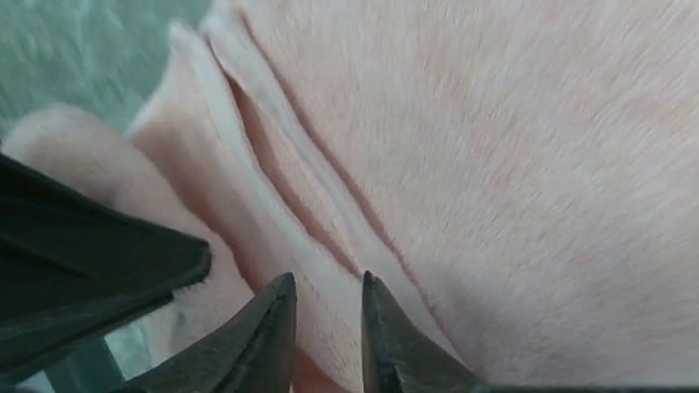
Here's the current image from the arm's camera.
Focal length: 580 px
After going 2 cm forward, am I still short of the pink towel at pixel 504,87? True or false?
true
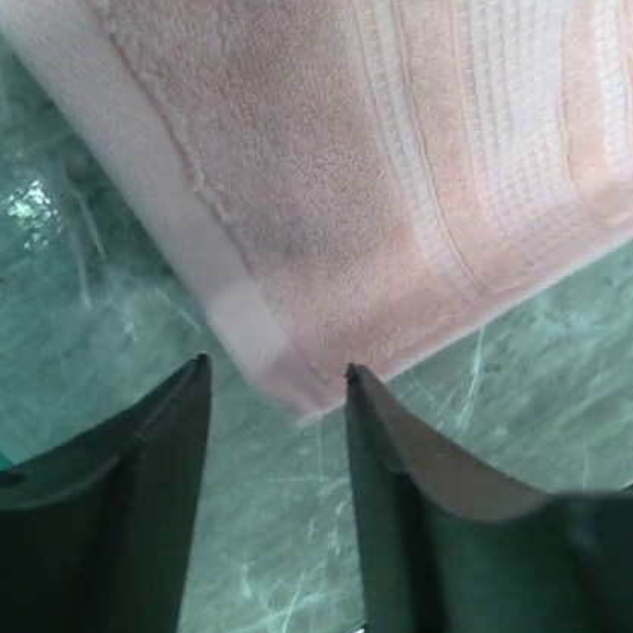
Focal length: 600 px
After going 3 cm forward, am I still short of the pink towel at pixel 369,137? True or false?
true
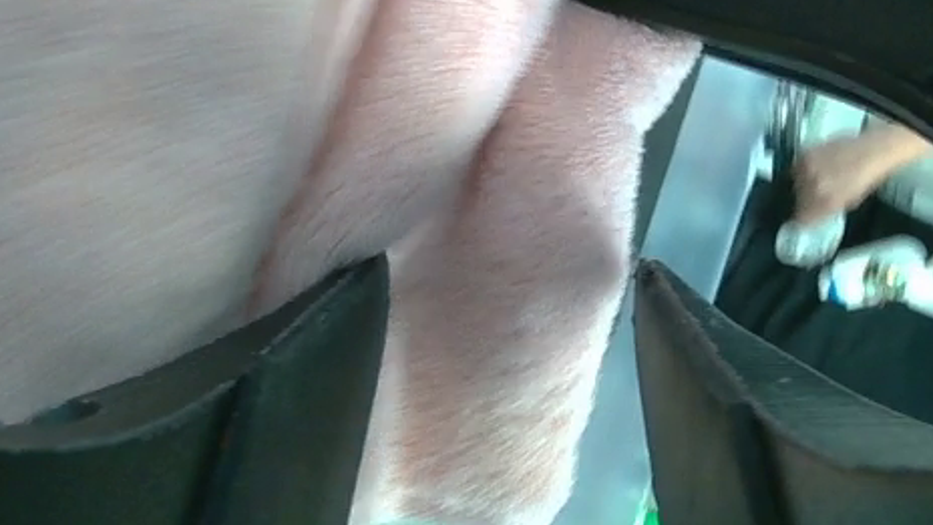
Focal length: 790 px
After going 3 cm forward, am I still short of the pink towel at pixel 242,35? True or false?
false
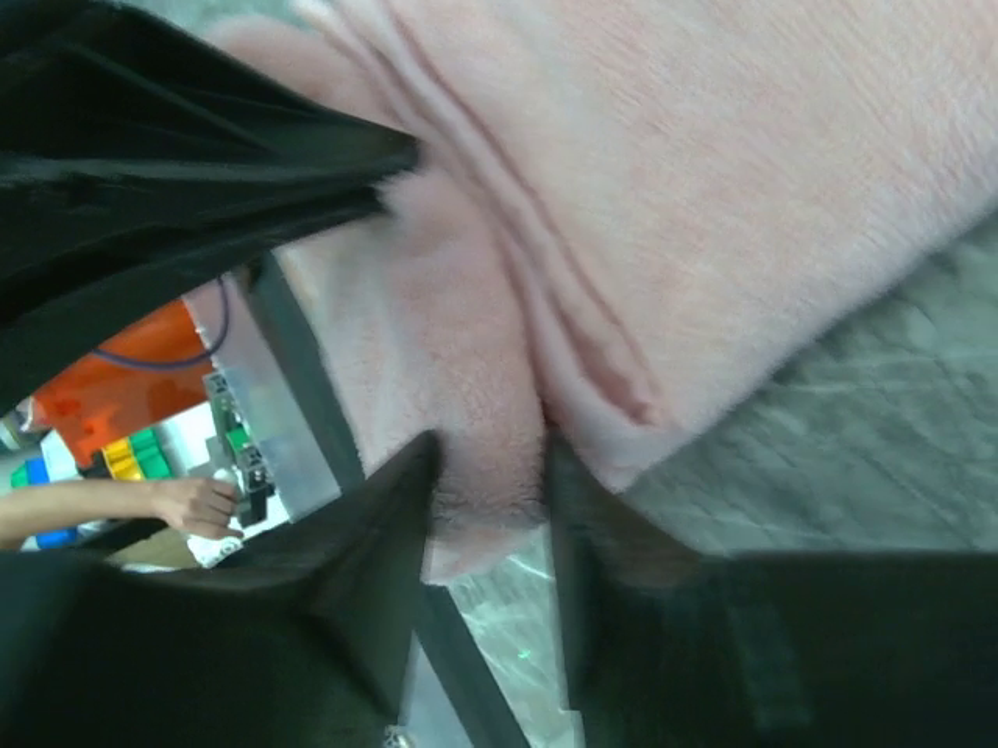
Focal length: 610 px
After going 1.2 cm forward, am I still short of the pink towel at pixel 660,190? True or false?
true
